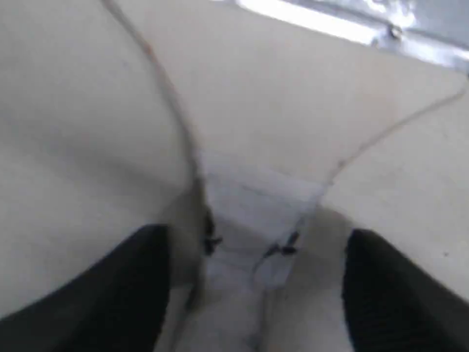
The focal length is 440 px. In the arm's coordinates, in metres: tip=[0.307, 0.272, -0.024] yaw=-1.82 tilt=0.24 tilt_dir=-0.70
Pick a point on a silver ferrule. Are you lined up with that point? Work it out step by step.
Silver ferrule: pixel (373, 25)
Spot straight below the gripper: (253, 259)
Error right in the image ≈ 0.030 m
Error up in the image ≈ 0.063 m
Image right, in the arm's axes = (cos(yaw), sin(yaw)) = (cos(-1.82), sin(-1.82)) = (-0.247, -0.969)
Image up, in the arm's axes = (-sin(yaw), cos(yaw)) = (0.969, -0.247)
Move = error right * image right + error up * image up = 0.030 * (-0.247, -0.969) + 0.063 * (0.969, -0.247) = (0.054, -0.045) m
Goal = tip + move = (0.307, 0.272) + (0.054, -0.045) = (0.361, 0.227) m
Distance to move = sqrt(0.054^2 + (-0.045)^2) = 0.070 m
Lined up (within 0.02 m)? 0.070 >= 0.02, so no
